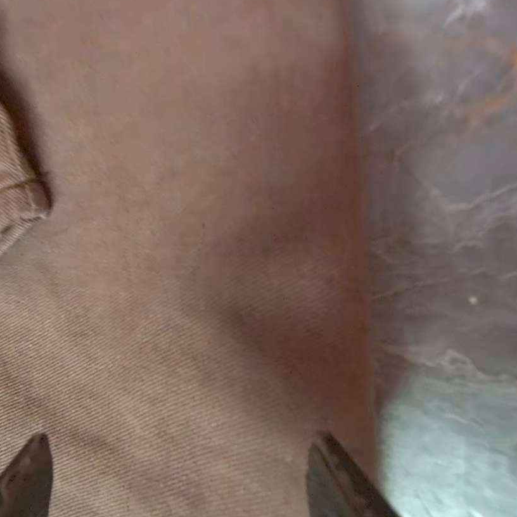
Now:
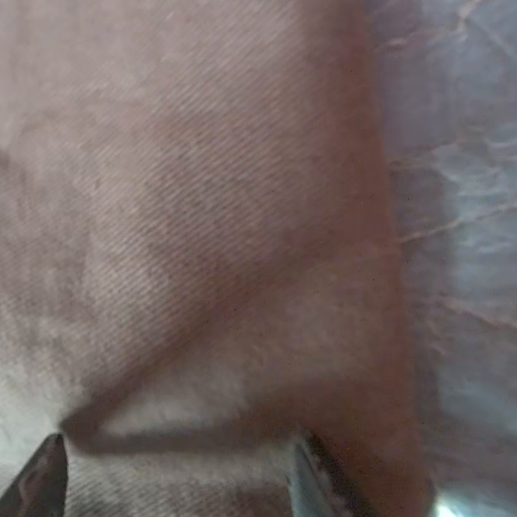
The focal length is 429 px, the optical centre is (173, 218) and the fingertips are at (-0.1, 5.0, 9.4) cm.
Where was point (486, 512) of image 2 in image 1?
[412, 502]
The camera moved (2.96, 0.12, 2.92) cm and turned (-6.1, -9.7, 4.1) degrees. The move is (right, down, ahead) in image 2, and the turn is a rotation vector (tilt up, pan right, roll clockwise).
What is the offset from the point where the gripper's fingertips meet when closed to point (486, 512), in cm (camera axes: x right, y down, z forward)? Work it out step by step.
Match in image 1: (412, 502)
Lens distortion: small
With the camera's turn undone = (412, 502) rotated by (6.1, 9.7, -4.1) degrees = (518, 448)
Shift in y = 448 - 512 = -64 px
Pixels from centre = 448 - 218 = 230 px
Depth = (focal length * move down - pixels from centre * move ahead) / shift = (429 * 0.12 - 230 * 2.92) / (-64) = (51.48 - 671.6) / (-64) = -620.12 / (-64) = 9.7 cm
Right of the camera ~ 7.1 cm
Down from the camera ~ 6.2 cm
From the fingertips = (right, down, depth) - fingertips = (7.1, 6.2, 9.7) - (-0.1, 5.0, 9.4) = (7.2, 1.2, 0.3) cm
Between the fingers? no
